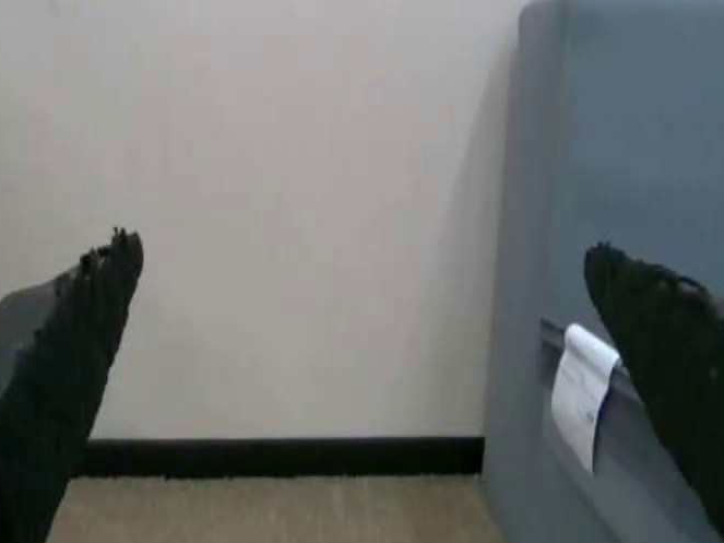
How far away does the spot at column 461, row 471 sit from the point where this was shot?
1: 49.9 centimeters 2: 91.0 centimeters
2
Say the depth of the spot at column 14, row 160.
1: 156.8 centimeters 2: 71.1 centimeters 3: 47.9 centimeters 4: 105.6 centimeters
2
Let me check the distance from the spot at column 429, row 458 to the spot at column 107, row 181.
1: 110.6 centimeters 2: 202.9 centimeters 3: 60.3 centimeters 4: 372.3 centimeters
3
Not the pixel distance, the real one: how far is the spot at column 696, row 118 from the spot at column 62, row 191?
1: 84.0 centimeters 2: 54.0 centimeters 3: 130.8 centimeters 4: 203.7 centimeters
1
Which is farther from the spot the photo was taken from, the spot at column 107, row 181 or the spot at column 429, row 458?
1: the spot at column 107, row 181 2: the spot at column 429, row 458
2
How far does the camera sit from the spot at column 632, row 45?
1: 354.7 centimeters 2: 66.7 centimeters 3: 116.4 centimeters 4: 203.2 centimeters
2
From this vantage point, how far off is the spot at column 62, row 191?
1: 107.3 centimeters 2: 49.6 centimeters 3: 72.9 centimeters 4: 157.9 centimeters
3
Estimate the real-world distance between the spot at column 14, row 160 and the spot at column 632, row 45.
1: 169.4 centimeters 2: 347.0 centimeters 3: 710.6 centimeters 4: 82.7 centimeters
4
